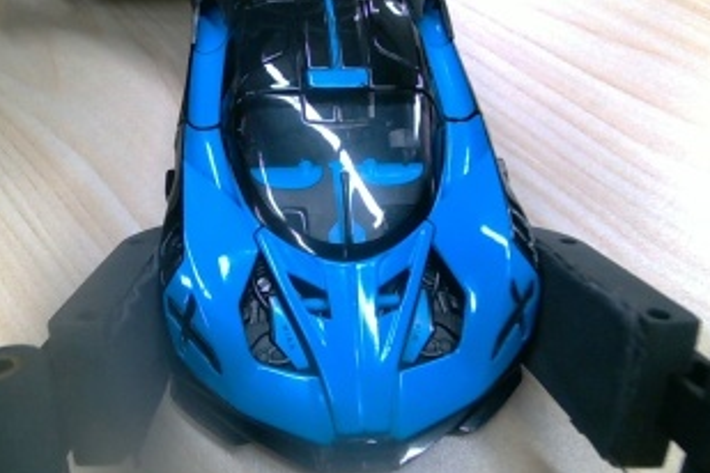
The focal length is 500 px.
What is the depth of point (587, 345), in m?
0.07
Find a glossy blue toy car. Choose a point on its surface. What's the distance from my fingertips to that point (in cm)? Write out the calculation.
Where the fingertips would meet: at (339, 258), depth ≈ 11.2 cm
Glossy blue toy car: at (350, 276), depth ≈ 7.4 cm
Forward = object depth - fingertip depth = 7.4 - 11.2 = -3.8 cm
Right of the fingertips ≈ -0.1 cm
Down from the fingertips ≈ 0.1 cm
Distance = √(forward² + right² + down²) = √((-3.8)² + (-0.1)² + 0.1²) = 3.8 cm
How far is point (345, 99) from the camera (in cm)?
8.3
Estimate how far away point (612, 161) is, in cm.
12.7
